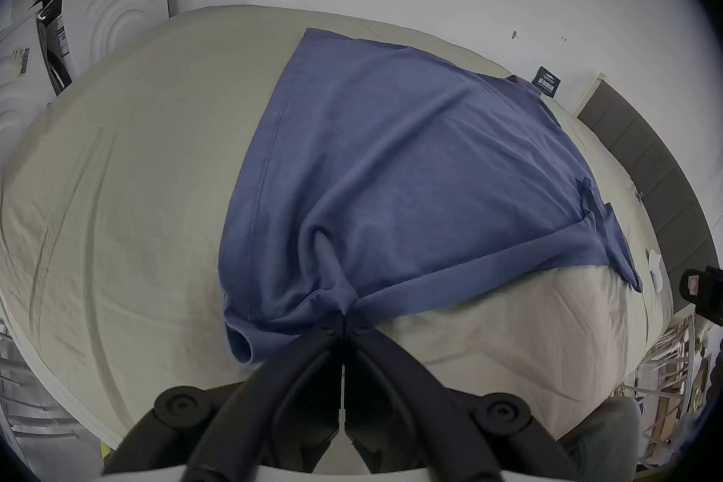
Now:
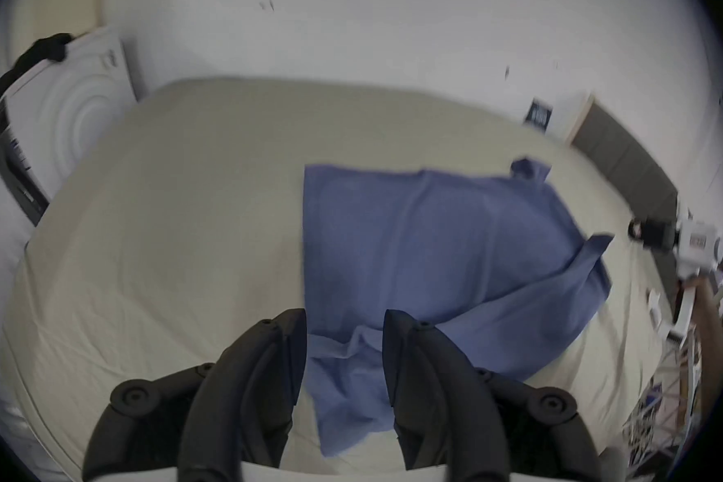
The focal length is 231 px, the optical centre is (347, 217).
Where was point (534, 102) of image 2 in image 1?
[541, 71]
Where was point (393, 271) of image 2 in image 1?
[361, 75]
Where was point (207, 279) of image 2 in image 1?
[208, 66]
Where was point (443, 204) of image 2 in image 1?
[420, 68]
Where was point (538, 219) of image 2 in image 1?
[520, 112]
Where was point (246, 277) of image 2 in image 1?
[239, 64]
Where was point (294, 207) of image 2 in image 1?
[291, 45]
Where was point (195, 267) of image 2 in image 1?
[201, 63]
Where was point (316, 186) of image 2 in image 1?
[312, 40]
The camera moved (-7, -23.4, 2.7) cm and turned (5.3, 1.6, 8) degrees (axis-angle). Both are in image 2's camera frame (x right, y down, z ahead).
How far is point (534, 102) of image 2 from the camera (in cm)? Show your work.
Same point in image 1: (541, 71)
Lens distortion: too large to triangulate
Estimated depth ≈ 78.3 cm
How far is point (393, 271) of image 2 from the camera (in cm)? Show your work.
Same point in image 1: (361, 75)
Lens distortion: too large to triangulate
Estimated depth ≈ 27.0 cm
